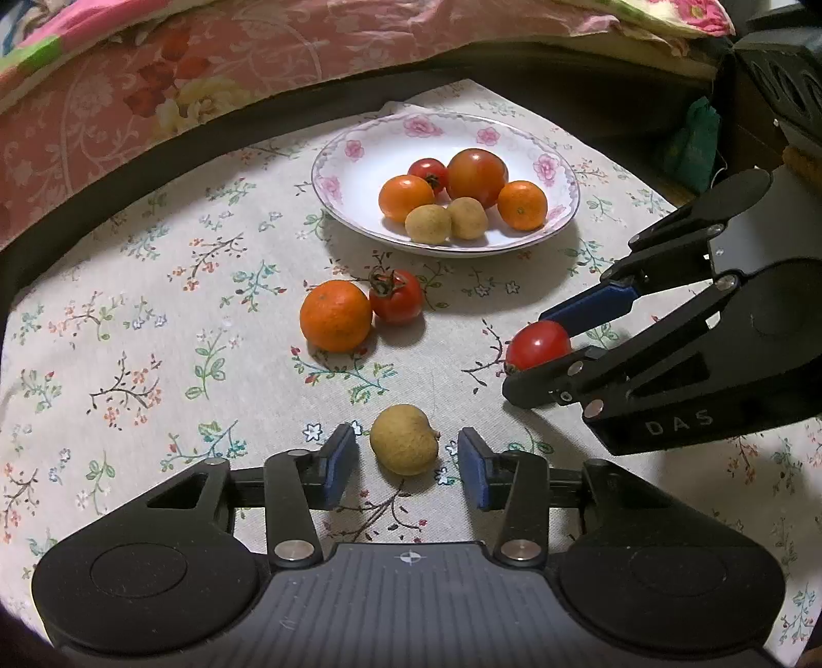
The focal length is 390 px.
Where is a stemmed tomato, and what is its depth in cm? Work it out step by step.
Pixel: (396, 297)
Endpoints: (396, 269), (396, 325)
Span in pixels = 325 - 269 = 56 px
Actual span ≈ 2.7 cm
Depth = focal length × actual span / span in pixels = 390 × 2.7 / 56 = 18.8 cm
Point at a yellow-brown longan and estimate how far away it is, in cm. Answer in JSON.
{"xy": [404, 439], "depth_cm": 13.9}
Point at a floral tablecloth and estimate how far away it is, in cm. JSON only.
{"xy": [153, 334], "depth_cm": 19.5}
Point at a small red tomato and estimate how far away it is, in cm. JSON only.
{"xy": [537, 346], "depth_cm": 16.6}
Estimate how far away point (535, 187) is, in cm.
21.4
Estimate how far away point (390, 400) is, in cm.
17.9
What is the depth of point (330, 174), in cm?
24.1
